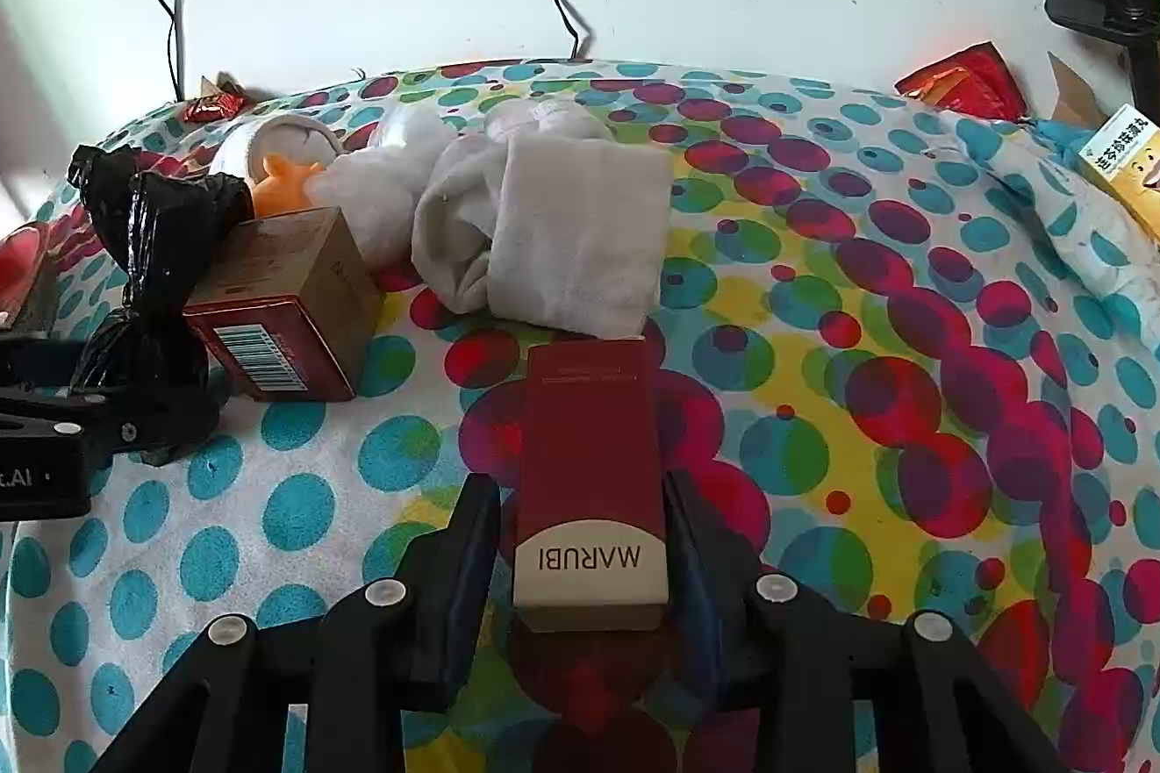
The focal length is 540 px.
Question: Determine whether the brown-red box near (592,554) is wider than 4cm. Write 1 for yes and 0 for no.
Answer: 0

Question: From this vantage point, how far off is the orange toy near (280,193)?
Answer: Approx. 16.5cm

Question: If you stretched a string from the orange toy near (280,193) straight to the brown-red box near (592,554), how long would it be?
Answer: Approx. 15.9cm

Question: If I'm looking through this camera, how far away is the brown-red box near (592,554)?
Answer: Approx. 9.5cm

